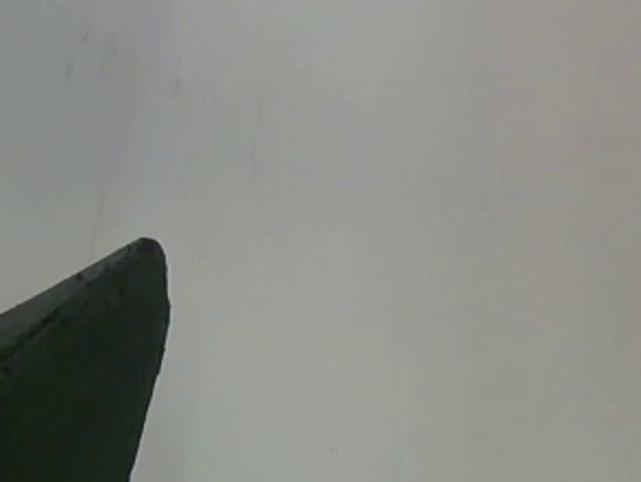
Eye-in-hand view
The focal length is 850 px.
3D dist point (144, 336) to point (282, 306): 10.3 inches.
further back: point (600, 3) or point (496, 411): Point (600, 3).
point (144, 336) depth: 5.6 inches.
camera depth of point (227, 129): 16.4 inches.
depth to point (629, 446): 17.3 inches.
